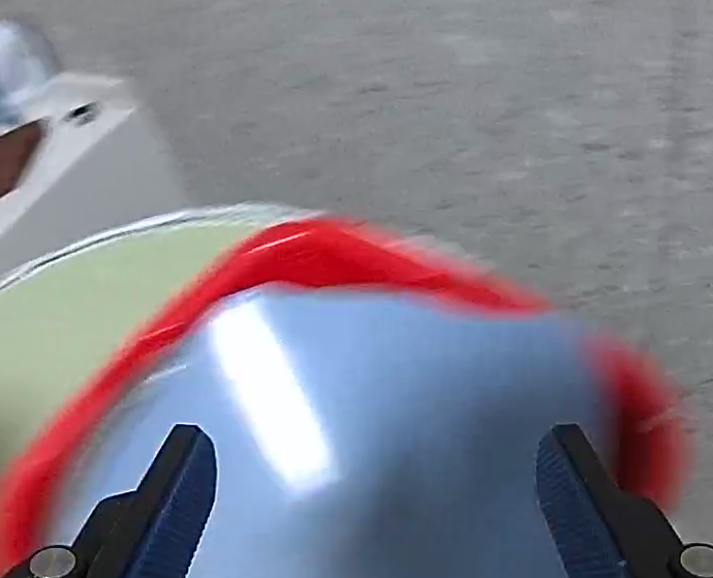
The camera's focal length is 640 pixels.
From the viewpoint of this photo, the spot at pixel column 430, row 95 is 19 inches away.
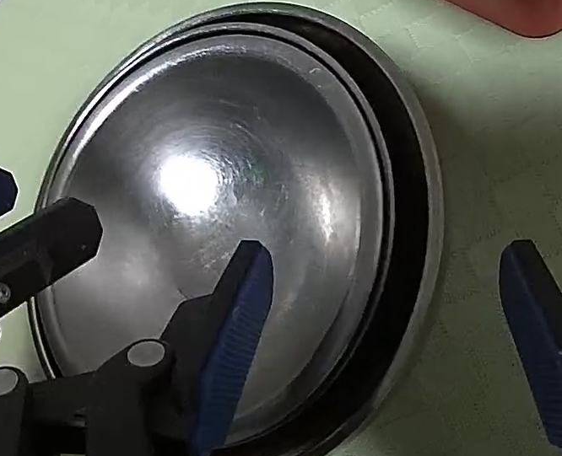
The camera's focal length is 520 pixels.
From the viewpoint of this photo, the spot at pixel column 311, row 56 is 5 inches away.
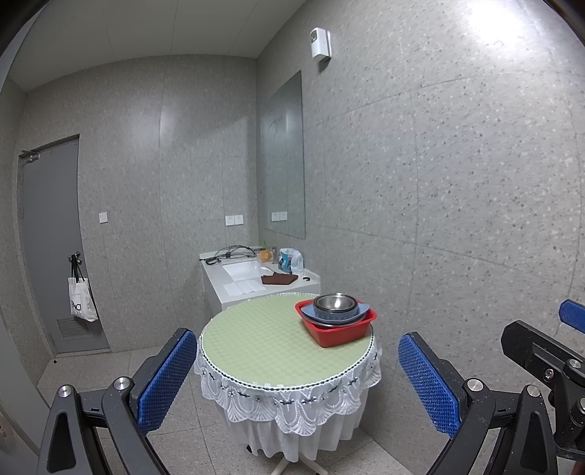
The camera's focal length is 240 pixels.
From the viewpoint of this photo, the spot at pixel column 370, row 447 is 37 inches away.
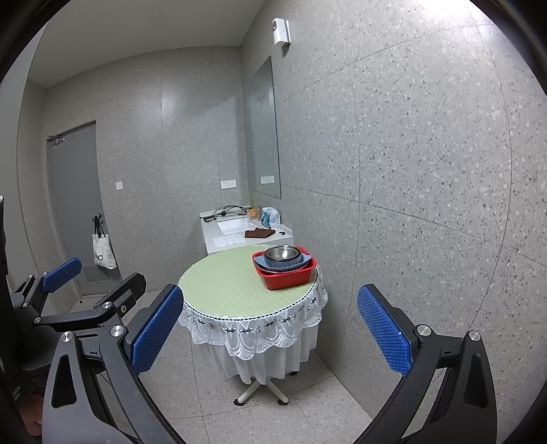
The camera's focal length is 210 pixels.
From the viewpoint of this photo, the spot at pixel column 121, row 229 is 79 inches away.
